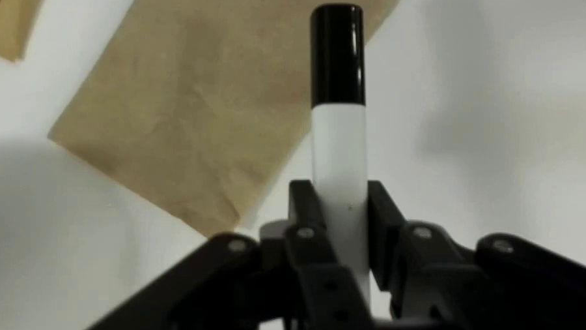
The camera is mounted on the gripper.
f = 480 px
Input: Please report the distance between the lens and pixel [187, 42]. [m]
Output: Roughly 0.226 metres
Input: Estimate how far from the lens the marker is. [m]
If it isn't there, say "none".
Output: Roughly 0.153 metres
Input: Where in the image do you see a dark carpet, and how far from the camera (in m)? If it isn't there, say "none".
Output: none
